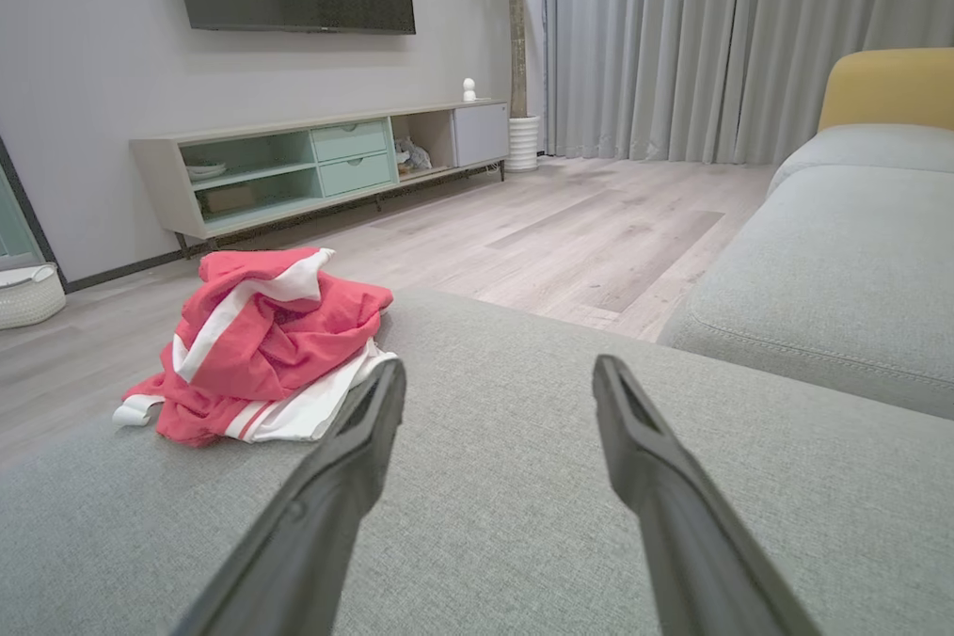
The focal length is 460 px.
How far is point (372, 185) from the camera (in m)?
2.319
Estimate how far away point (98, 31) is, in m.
1.611
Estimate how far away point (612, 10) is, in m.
3.317
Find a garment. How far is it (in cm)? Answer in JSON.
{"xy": [280, 322], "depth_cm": 38.3}
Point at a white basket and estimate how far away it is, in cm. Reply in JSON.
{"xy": [13, 298], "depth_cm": 150.6}
